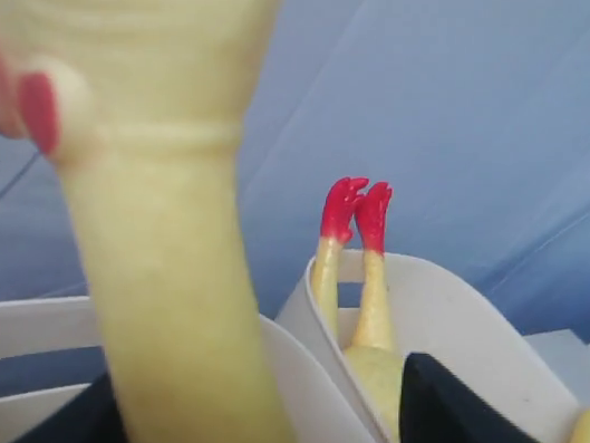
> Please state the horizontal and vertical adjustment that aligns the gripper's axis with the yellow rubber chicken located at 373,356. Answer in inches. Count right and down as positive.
[2.1, 3.8]
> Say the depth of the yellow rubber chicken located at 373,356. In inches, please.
12.1
